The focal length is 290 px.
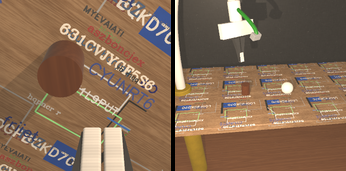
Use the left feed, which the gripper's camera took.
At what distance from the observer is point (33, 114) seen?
347mm

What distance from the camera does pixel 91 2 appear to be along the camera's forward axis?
292mm

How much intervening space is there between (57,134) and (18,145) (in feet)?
0.17

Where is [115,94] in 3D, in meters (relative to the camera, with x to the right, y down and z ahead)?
(0.034, 0.011, 0.334)

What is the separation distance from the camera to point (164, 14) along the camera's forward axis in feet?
0.97

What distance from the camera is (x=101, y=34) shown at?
1.003 feet

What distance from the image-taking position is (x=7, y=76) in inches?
12.92

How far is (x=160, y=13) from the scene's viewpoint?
29.4 centimetres

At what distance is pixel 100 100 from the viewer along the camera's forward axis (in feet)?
1.11

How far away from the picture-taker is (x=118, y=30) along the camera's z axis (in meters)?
0.30

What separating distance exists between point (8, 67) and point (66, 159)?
13.7cm

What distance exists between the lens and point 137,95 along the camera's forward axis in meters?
0.33

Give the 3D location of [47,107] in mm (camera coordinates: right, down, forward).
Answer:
(-43, 25, 343)

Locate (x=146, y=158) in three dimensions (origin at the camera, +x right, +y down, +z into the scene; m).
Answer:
(0.078, 0.094, 0.370)
